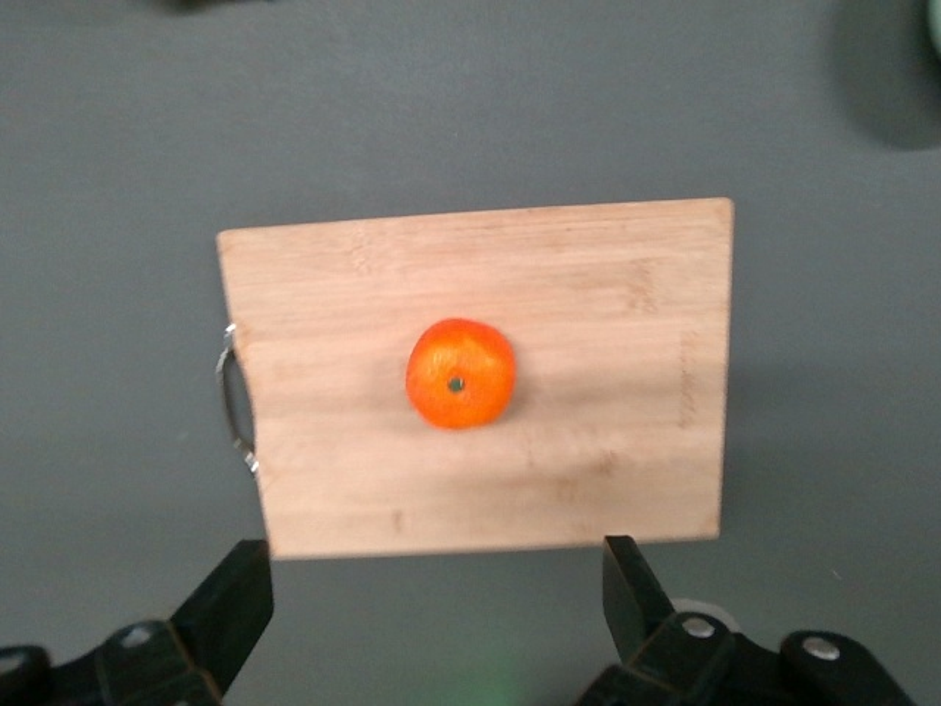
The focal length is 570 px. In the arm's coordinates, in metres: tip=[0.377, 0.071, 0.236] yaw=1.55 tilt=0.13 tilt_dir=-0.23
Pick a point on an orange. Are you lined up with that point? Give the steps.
Orange: pixel (462, 364)
Where the gripper would land: (465, 401)
Error right in the picture ~ -0.001 m
Error up in the picture ~ 0.022 m
Picture right, in the arm's axes = (cos(yaw), sin(yaw)) = (cos(1.55), sin(1.55)) = (0.021, 1.000)
Picture up, in the arm's axes = (-sin(yaw), cos(yaw)) = (-1.000, 0.021)
Move = error right * picture right + error up * picture up = -0.001 * (0.021, 1.000) + 0.022 * (-1.000, 0.021) = (-0.022, -0.001) m
Goal = tip + move = (0.377, 0.071) + (-0.022, -0.001) = (0.355, 0.070) m
Length of the move = sqrt((-0.022)**2 + (-0.001)**2) = 0.022 m
Lined up (within 0.02 m)? 0.022 >= 0.02, so no
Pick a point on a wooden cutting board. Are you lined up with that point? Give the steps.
Wooden cutting board: pixel (606, 294)
Where the gripper would land: (465, 401)
Error right in the picture ~ 0.091 m
Error up in the picture ~ 0.056 m
Picture right, in the arm's axes = (cos(yaw), sin(yaw)) = (cos(1.55), sin(1.55)) = (0.021, 1.000)
Picture up, in the arm's axes = (-sin(yaw), cos(yaw)) = (-1.000, 0.021)
Move = error right * picture right + error up * picture up = 0.091 * (0.021, 1.000) + 0.056 * (-1.000, 0.021) = (-0.054, 0.092) m
Goal = tip + move = (0.377, 0.071) + (-0.054, 0.092) = (0.323, 0.163) m
Length of the move = sqrt((-0.054)**2 + 0.092**2) = 0.107 m
Lined up (within 0.02 m)? 0.107 >= 0.02, so no
